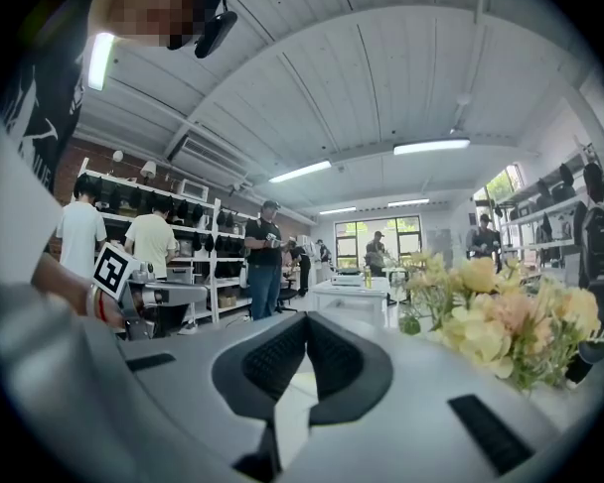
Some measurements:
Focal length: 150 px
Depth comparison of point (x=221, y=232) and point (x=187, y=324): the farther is point (x=221, y=232).
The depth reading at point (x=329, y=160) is 2.23 m.
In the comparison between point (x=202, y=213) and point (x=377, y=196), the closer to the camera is point (x=202, y=213).
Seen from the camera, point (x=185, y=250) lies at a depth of 1.88 m.
